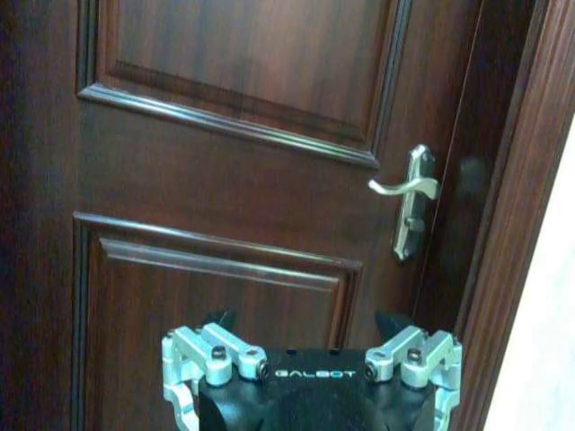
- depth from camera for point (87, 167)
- ~42.9 centimetres
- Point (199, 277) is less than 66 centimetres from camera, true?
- yes
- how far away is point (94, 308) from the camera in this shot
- ~47.0 centimetres
